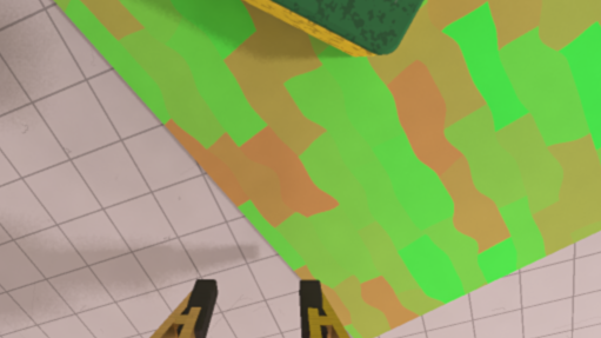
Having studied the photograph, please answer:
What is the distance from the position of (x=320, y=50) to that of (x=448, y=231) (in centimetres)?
8.8

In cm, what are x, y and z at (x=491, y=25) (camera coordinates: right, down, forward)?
(5.9, -4.5, 9.4)

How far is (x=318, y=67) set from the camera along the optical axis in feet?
0.31

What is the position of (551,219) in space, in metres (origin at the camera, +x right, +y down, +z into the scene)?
(0.100, 0.020, 0.121)

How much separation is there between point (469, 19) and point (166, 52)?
96 millimetres

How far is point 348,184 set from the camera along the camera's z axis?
0.360 ft

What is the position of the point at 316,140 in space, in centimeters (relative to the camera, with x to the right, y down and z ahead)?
(0.5, -1.0, 10.3)

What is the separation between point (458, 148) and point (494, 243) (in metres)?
0.05

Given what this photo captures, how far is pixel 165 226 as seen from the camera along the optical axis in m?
0.11

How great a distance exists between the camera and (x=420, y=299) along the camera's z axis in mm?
133

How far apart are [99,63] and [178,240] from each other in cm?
7.3

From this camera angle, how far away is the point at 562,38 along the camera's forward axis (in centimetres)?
9.7

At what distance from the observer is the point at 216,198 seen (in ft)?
0.36

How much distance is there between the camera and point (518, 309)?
14.1cm

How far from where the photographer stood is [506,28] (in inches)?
3.71

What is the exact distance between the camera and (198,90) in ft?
0.31

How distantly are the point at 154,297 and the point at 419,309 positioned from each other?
12.4 centimetres
